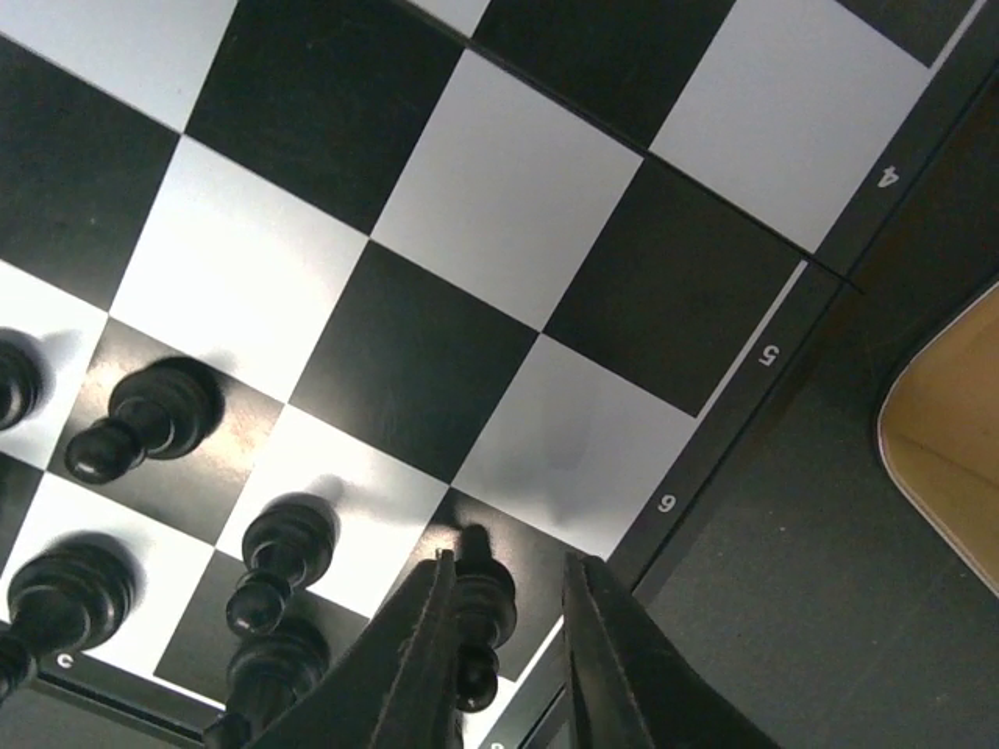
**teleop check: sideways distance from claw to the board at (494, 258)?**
0.003 metres to the left

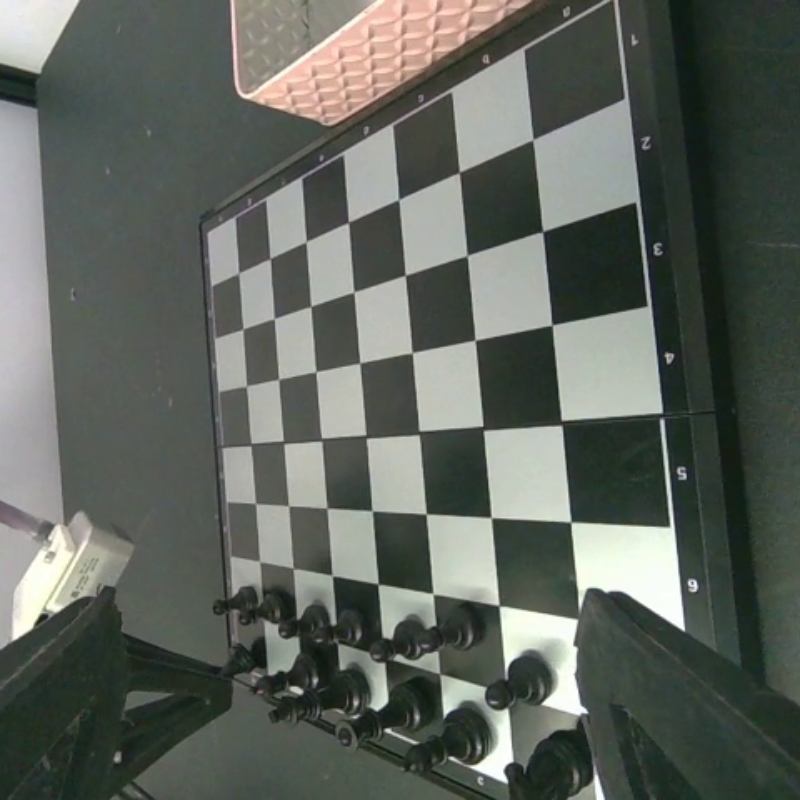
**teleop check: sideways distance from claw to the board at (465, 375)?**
0.044 metres to the right

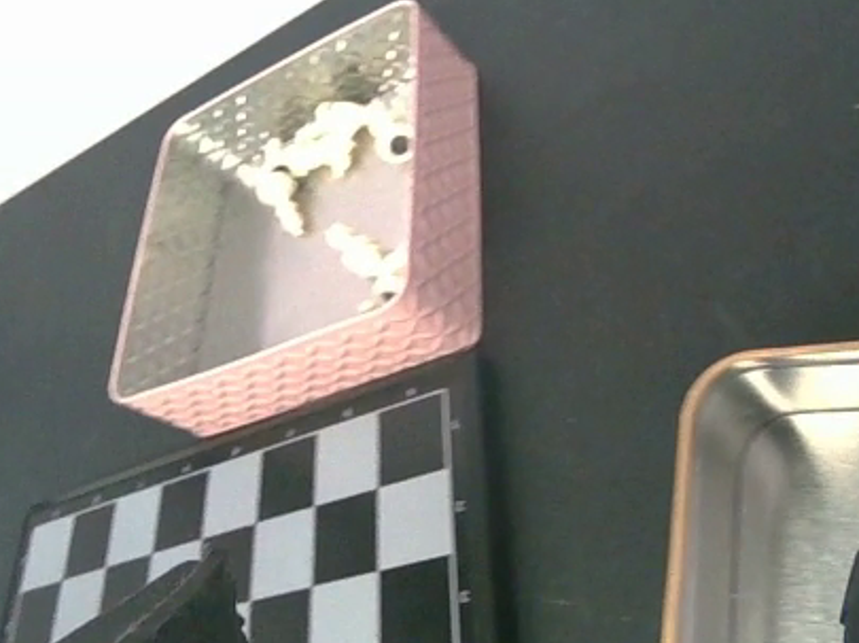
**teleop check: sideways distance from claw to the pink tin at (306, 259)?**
0.115 metres to the left

